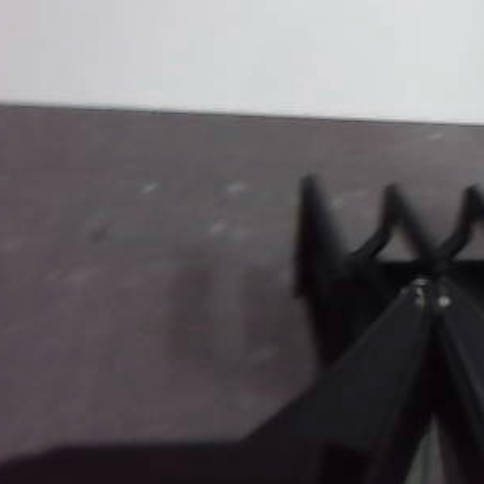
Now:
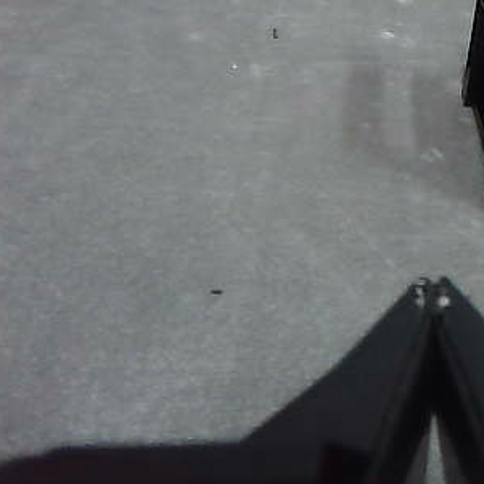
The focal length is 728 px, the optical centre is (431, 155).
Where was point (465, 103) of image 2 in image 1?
[296, 295]
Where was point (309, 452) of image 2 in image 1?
on the gripper
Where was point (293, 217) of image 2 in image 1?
hidden
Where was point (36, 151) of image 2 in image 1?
out of view
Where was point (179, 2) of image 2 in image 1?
out of view
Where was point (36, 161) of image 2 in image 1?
out of view
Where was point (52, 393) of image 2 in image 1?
out of view
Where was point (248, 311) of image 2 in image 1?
out of view
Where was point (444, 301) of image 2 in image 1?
on the gripper
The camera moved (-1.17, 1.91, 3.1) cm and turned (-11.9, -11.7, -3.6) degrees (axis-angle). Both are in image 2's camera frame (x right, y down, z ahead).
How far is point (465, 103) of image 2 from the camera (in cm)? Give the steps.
In image 1: (296, 295)
Lens distortion: small
With the camera's turn undone = (296, 295) rotated by (11.9, 11.7, 3.6) degrees = (444, 137)
Disparity in y = 137 − 103 = 34 px
Pixels from centre = 137 − 155 = -18 px
Depth = (focal length × move down − pixels from centre × move ahead) ÷ disparity = (728 × 1.91 − (-18) × 3.1) ÷ 34 = (1390.48 − (-55.8)) ÷ 34 = 1446.28 ÷ 34 = 42.5 cm
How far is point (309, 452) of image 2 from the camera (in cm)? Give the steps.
In image 1: it moves with the camera, so can't triangulate
Estimated depth ≈ 5.6 cm
